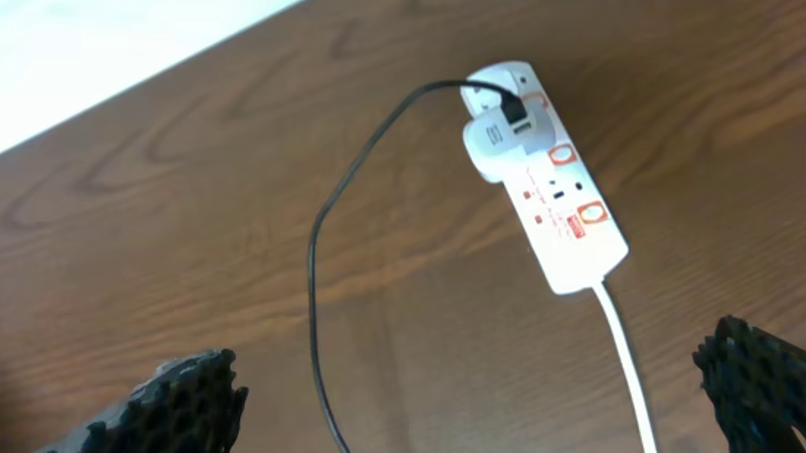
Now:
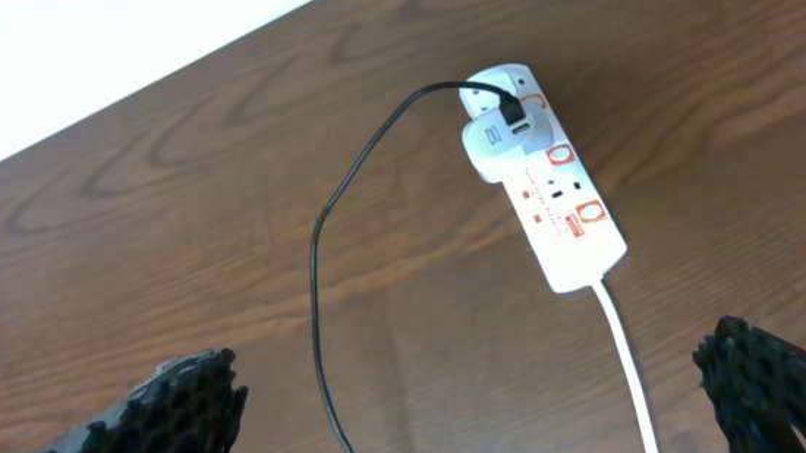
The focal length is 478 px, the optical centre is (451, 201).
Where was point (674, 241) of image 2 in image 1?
[677, 243]
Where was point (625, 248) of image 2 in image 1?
[626, 250]
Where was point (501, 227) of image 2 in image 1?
[502, 228]
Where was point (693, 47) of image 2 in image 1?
[698, 47]
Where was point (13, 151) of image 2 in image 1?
[10, 145]
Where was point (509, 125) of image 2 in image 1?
[510, 124]
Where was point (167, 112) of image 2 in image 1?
[165, 107]
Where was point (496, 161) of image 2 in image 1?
[497, 161]
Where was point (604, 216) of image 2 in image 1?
[605, 217]
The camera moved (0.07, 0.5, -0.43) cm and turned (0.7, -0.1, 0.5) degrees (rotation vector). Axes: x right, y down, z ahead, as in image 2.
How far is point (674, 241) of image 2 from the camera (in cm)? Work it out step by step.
In image 1: (677, 243)
Lens distortion: small
With the camera's turn undone = (677, 243) rotated by (-0.7, 0.1, -0.5) degrees = (679, 247)
Disparity in y = 247 - 241 = 6 px, too small to triangulate
Depth by eye: about 37.2 cm
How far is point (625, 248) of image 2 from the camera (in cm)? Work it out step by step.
In image 1: (626, 250)
Lens distortion: small
With the camera's turn undone = (626, 250) rotated by (-0.7, 0.1, -0.5) degrees = (628, 254)
Disparity in y = 254 - 248 = 6 px, too small to triangulate
Depth by eye: about 36.2 cm
